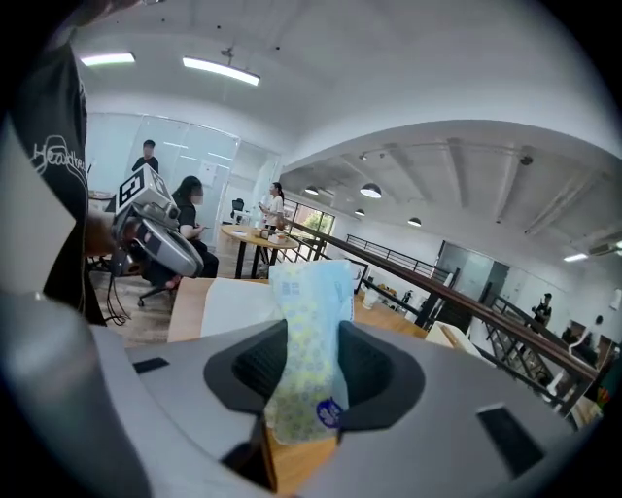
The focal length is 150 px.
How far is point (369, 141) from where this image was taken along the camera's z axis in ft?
4.597

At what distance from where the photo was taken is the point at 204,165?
231.3 cm

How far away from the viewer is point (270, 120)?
8.461ft

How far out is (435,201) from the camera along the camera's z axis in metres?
4.562

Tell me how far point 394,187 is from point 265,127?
4.444 meters

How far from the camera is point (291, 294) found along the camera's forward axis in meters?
0.109

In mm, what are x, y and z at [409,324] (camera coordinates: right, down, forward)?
(522, 405, 658)

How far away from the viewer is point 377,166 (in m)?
3.860

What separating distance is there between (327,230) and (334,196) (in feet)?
4.906

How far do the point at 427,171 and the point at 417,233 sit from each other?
268.8 centimetres

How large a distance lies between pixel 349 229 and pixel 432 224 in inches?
145.38

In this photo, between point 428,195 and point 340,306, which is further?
point 428,195

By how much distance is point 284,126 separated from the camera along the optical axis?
277.1 cm

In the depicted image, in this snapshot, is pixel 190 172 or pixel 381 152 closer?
pixel 190 172

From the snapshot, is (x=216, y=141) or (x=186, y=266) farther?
(x=216, y=141)

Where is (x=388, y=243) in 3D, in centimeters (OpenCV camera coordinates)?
(341.7, -25.1, 622.3)

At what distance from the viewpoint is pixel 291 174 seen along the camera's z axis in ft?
16.828

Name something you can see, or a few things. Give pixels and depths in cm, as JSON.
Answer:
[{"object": "pack", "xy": [309, 340], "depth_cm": 9.9}]
